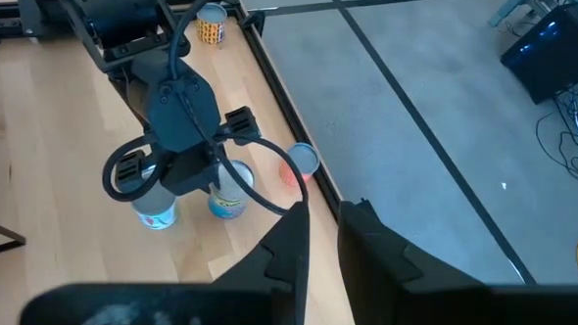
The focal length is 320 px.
<question>distance from camera to the surface at column 509, row 209 in feet?</question>
<answer>It's about 6.0 feet away.</answer>
<question>Which is closer: the surface at column 349, row 33, the surface at column 220, row 219?</question>
<answer>The surface at column 220, row 219 is closer to the camera.</answer>
<question>How much extra depth does the surface at column 17, row 153 have over the surface at column 232, row 293 in feet?</question>
<answer>Roughly 1.6 feet.</answer>
<question>Measure the surface at column 220, row 219 to the surface at column 509, row 209, straight line. I need it in feet.</question>
<answer>It's about 6.3 feet.</answer>
<question>Estimate how far the surface at column 17, row 153 lies from the surface at column 432, row 157 in the physical scene. I need it in feet.</question>
<answer>Just about 6.2 feet.</answer>
<question>From the viewpoint of this shot, is the surface at column 516, row 127 under 5 feet away? Answer yes or no.</question>
<answer>No.</answer>
<question>If I drew a straight line from the surface at column 232, row 293 to the surface at column 349, row 33, how long would it be in feet?</question>
<answer>I get 7.9 feet.</answer>
